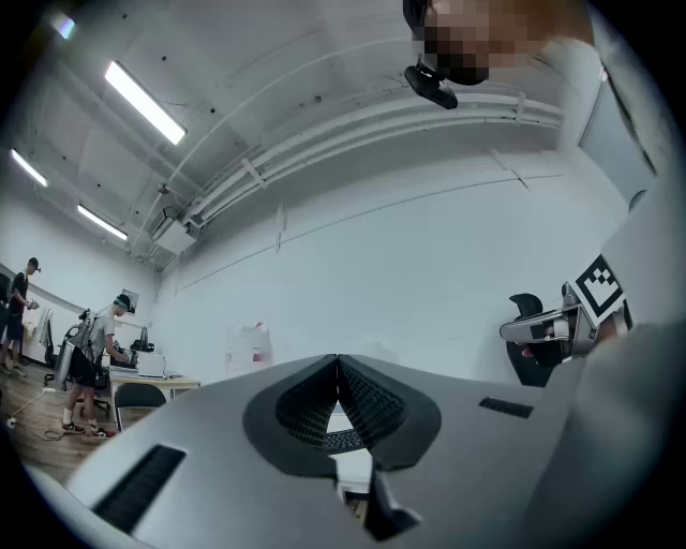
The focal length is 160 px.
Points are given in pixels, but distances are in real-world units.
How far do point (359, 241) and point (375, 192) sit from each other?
0.574 metres

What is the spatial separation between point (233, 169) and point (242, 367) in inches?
86.11

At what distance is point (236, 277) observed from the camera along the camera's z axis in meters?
1.658

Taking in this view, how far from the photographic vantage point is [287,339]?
115.6cm

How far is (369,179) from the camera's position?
60.09 inches

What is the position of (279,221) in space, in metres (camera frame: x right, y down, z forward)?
(-0.706, -0.586, 1.694)

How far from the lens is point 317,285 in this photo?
1.240 m

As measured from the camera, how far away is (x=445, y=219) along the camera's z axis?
1.074 m

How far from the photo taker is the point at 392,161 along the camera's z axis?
1.525m

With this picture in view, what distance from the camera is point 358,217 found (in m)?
1.353

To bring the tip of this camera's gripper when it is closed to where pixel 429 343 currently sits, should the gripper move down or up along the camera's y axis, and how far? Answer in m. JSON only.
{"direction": "down", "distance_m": 0.355}

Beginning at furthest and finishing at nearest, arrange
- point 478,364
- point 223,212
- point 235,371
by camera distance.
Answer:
point 223,212 → point 235,371 → point 478,364

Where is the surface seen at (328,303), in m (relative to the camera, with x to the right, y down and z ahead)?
(-0.101, 0.218, 1.151)

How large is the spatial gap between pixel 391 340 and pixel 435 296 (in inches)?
15.14

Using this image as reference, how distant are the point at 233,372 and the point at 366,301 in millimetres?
1050

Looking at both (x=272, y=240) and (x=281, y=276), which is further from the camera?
(x=272, y=240)

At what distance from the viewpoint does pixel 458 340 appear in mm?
783

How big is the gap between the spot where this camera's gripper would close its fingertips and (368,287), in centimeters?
100.0

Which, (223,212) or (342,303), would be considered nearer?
(342,303)

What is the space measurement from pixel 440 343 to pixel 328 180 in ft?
6.267

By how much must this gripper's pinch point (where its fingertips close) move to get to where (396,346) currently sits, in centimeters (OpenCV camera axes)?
(31.2, 38.4, 78.3)

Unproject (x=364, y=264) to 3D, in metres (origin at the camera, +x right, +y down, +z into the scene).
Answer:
(0.164, -0.069, 1.168)

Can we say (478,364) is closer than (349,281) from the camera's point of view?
Yes

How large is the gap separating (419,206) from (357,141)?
0.871m

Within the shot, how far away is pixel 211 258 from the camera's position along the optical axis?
206.7cm

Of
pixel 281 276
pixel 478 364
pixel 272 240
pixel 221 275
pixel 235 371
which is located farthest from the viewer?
pixel 221 275

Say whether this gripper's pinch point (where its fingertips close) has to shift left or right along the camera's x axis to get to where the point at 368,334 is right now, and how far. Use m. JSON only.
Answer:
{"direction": "right", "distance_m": 0.154}
